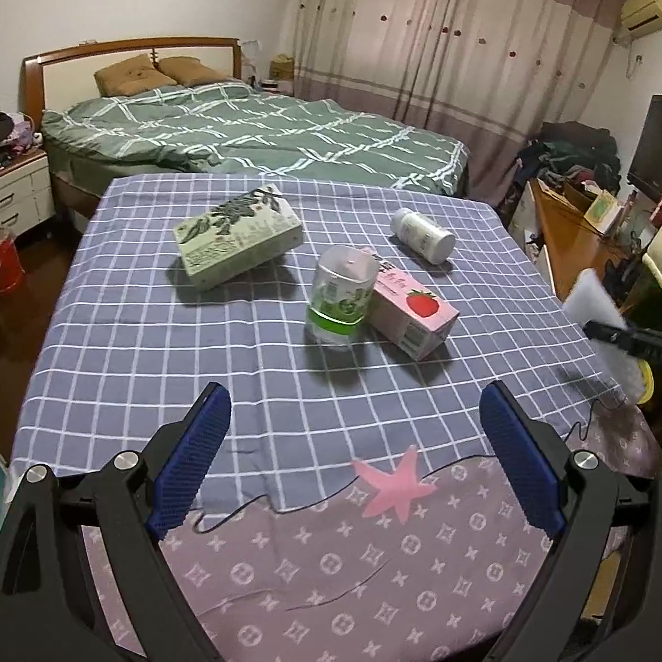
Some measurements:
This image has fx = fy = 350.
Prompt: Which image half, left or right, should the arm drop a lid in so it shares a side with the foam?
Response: right

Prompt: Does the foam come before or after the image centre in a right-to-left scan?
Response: before

